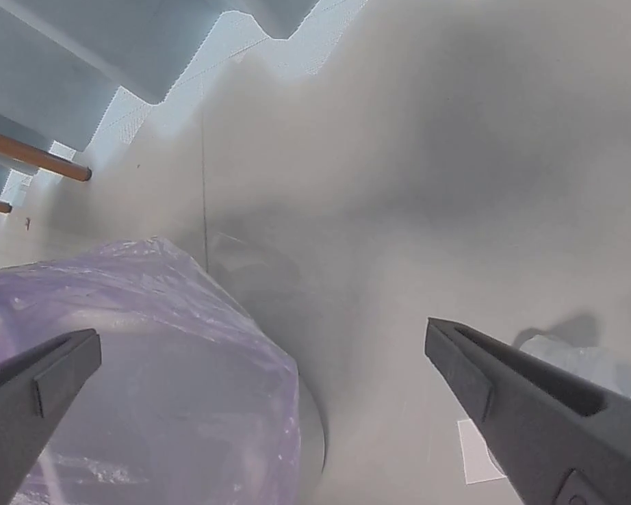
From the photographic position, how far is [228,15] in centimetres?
41.0

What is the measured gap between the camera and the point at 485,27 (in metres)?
0.277

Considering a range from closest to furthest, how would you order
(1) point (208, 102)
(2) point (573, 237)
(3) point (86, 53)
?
1. (2) point (573, 237)
2. (3) point (86, 53)
3. (1) point (208, 102)

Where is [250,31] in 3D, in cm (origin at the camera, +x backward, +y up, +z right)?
(-39.2, 28.4, -8.1)

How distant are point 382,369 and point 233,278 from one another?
167 millimetres

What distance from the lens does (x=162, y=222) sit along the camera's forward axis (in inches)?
16.23

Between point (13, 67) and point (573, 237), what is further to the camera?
point (13, 67)

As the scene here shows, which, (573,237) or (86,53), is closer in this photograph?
(573,237)

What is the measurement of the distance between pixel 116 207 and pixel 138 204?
53 mm

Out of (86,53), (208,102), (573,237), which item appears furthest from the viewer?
(208,102)

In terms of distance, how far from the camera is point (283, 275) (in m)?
0.337

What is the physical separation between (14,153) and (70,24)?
246 mm

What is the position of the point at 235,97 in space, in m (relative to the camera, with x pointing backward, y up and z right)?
(-0.391, 0.185, -0.096)

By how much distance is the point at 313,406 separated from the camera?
0.310 meters

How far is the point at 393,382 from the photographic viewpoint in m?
0.286

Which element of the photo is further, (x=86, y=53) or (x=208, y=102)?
(x=208, y=102)

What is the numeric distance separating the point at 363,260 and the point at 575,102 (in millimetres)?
224

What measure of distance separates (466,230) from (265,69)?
286 mm

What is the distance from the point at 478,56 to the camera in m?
0.279

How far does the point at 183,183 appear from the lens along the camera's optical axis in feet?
1.338

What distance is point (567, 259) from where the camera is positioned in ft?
0.795

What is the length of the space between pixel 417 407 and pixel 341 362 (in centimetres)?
7.2

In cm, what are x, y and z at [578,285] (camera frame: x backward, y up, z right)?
(-23.8, -3.3, 19.4)
